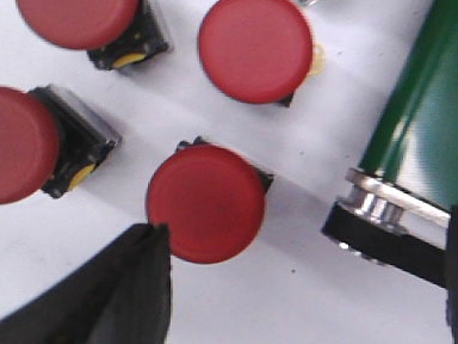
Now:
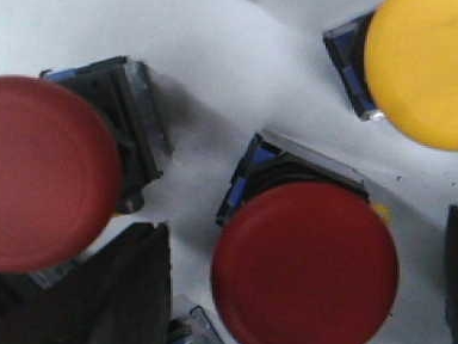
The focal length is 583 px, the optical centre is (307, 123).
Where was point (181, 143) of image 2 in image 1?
[180, 37]
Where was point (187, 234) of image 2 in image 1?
[189, 103]
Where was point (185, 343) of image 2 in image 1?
hidden
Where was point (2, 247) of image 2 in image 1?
[72, 30]
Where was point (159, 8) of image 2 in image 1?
out of view
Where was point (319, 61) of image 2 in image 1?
out of view
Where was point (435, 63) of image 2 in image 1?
out of view
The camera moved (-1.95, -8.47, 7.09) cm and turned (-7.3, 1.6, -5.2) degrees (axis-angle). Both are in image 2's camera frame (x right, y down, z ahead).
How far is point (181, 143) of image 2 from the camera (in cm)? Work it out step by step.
In image 1: (180, 37)
Lens distortion: small
Corrected for the turn = (180, 37) rotated by (7.3, -1.6, 5.2) degrees = (171, -54)
Shift in y = -54 - 143 = -197 px
Pixels from centre = -54 - 123 = -177 px
Depth = (focal length * move down - pixels from centre * move ahead) / shift = (583 * (-8.47) - (-177) * 7.09) / (-197) = (-4938.01 - (-1254.93)) / (-197) = -3683.08 / (-197) = 18.7 cm
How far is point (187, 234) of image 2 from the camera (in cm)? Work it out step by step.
In image 1: (189, 103)
Lens distortion: small
Corrected for the turn = (189, 103) rotated by (7.3, -1.6, 5.2) degrees = (176, 16)
Shift in y = 16 - 234 = -218 px
Pixels from centre = 16 - 123 = -107 px
Depth = (focal length * move down - pixels from centre * move ahead) / shift = (583 * (-8.47) - (-107) * 7.09) / (-218) = (-4938.01 - (-758.63)) / (-218) = -4179.38 / (-218) = 19.2 cm
